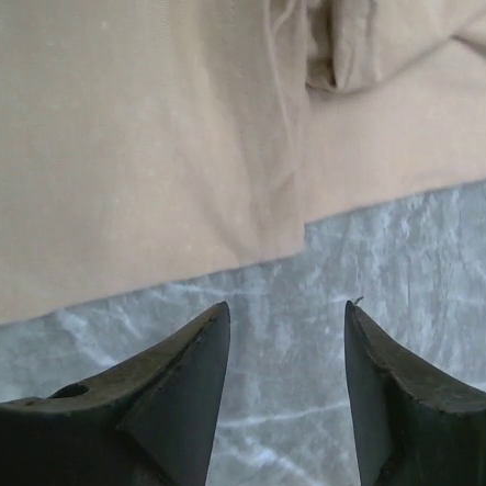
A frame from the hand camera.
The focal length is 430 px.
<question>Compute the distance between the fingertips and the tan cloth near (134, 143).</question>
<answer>9.5 centimeters.</answer>
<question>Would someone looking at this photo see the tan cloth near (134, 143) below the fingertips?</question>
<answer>No.</answer>
